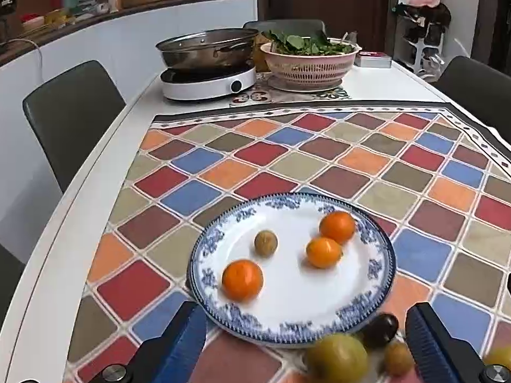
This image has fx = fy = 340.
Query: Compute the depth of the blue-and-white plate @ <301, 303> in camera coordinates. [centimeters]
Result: roughly 32 cm
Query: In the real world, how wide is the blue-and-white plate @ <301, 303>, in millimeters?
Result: roughly 216 mm
